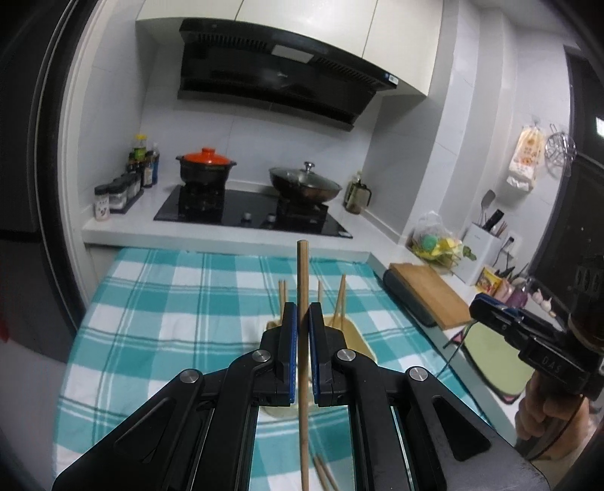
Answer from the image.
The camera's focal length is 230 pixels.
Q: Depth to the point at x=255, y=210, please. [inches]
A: 36.7 in
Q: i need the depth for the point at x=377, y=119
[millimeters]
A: 1160 mm
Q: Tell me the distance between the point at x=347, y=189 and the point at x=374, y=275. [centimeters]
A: 69.2 cm
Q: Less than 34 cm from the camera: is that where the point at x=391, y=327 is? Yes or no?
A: no
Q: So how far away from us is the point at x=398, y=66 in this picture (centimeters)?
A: 69.1 cm
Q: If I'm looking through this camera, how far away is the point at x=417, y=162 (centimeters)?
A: 90.1 cm
